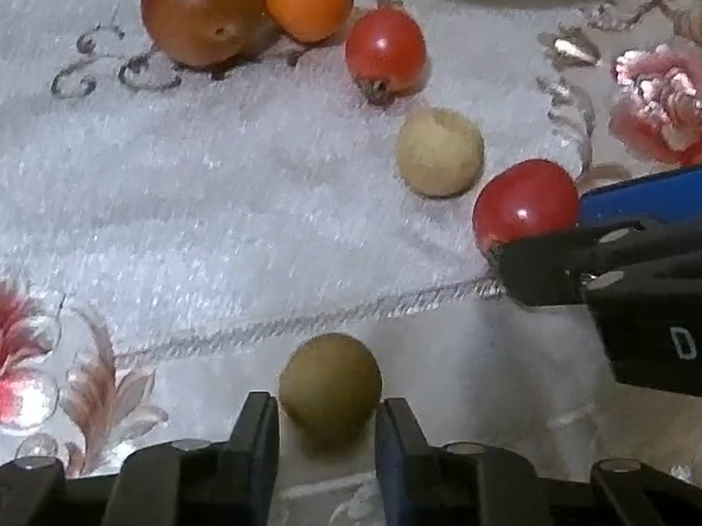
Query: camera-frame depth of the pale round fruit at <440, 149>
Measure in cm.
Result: Roughly 20.5 cm.
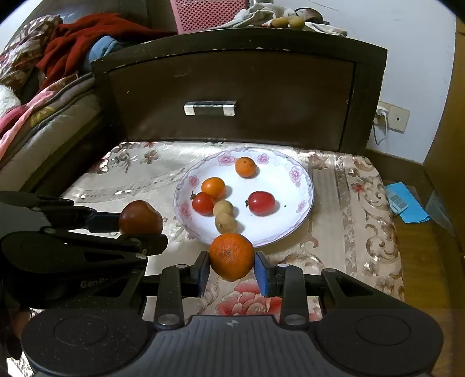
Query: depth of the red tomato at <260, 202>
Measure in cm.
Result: Roughly 26.0 cm.
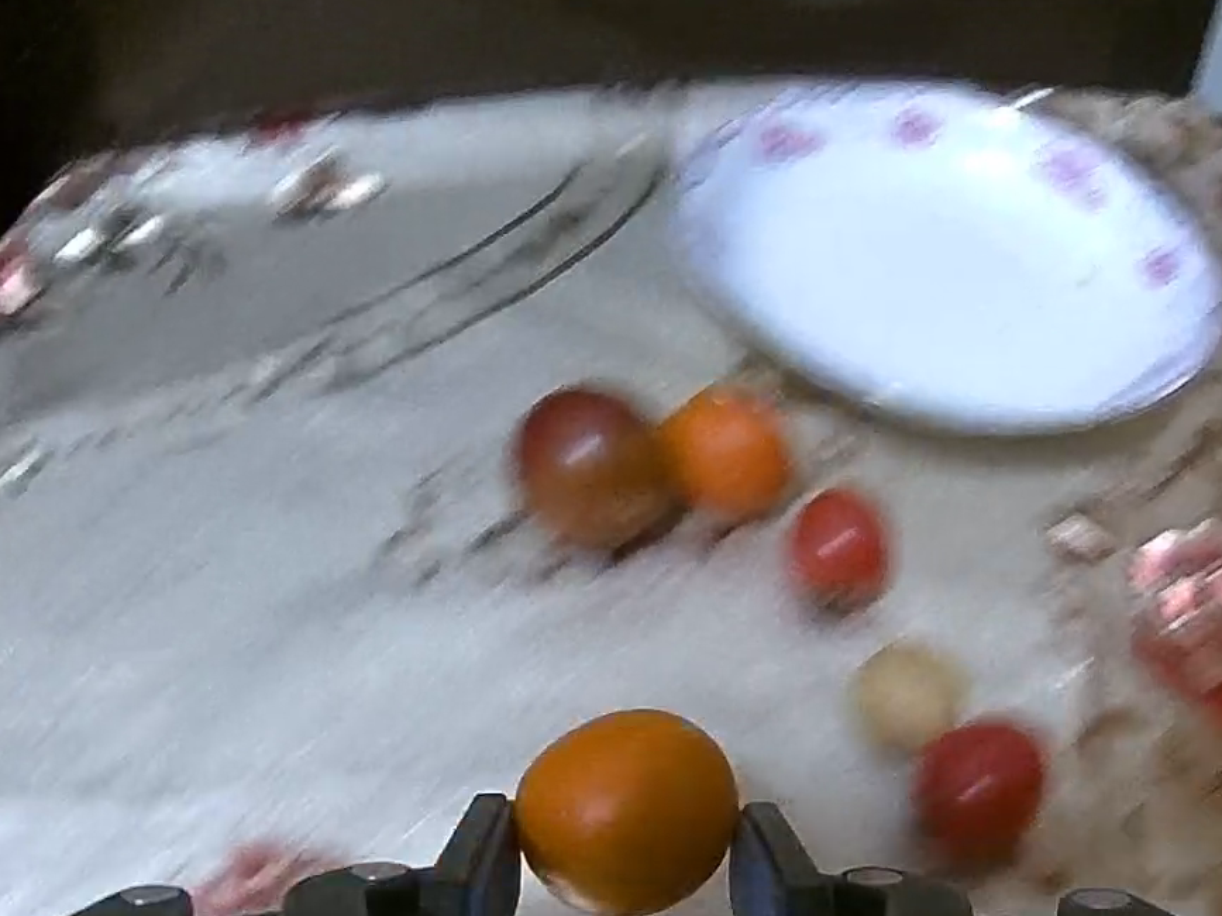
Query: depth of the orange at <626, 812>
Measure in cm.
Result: Roughly 13.8 cm.
